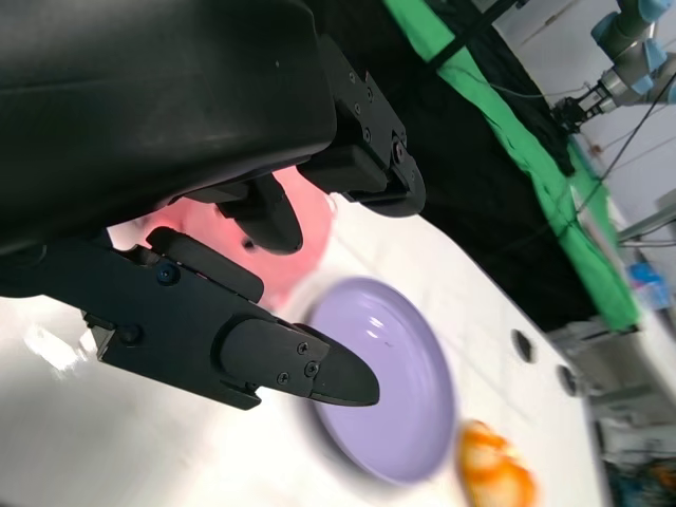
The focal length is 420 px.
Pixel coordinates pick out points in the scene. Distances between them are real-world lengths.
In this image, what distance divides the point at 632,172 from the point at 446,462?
6.768 feet

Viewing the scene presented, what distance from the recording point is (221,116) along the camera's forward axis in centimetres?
6.7

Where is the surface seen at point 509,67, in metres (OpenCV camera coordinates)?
(0.442, -0.498, 1.108)

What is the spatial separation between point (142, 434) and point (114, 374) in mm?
41

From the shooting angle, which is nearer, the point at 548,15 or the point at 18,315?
the point at 18,315

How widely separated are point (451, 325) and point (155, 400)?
403mm

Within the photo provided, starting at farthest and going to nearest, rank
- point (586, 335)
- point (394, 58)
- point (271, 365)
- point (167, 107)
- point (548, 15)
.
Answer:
1. point (548, 15)
2. point (586, 335)
3. point (394, 58)
4. point (271, 365)
5. point (167, 107)

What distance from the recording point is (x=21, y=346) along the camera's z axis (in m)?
0.234

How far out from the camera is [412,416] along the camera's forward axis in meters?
0.429

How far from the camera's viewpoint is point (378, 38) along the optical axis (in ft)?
2.370

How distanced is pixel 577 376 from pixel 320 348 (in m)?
0.860

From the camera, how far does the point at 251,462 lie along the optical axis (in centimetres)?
29.5

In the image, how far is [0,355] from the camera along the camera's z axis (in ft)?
0.743

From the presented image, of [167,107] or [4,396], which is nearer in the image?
[167,107]

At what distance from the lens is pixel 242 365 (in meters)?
0.100

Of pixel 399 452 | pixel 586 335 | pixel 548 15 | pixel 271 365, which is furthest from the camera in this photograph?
pixel 548 15

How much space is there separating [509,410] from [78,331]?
533mm

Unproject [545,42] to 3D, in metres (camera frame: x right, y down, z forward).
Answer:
(0.882, -0.923, 1.813)

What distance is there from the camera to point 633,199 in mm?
2007

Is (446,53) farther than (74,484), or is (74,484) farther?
(446,53)

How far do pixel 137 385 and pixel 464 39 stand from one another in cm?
77.0

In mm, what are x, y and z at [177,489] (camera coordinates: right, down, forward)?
(-102, 145, 255)

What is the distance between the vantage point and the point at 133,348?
0.267 feet
